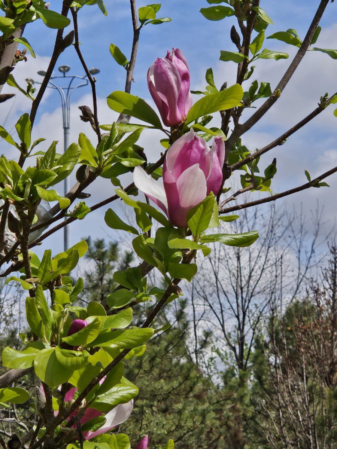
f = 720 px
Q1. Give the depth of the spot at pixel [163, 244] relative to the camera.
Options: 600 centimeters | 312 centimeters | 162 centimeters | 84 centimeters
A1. 84 centimeters

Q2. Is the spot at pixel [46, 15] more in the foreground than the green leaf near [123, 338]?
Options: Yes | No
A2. No

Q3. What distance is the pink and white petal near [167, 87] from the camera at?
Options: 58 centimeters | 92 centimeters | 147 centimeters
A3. 92 centimeters

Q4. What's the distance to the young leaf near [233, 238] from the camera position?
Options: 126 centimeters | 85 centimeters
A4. 85 centimeters

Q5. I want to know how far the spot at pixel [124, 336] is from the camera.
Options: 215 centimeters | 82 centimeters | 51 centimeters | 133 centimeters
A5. 82 centimeters

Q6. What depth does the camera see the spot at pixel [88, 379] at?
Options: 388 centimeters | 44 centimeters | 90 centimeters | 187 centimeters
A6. 90 centimeters

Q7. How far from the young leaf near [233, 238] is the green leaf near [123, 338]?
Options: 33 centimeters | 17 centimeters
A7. 17 centimeters

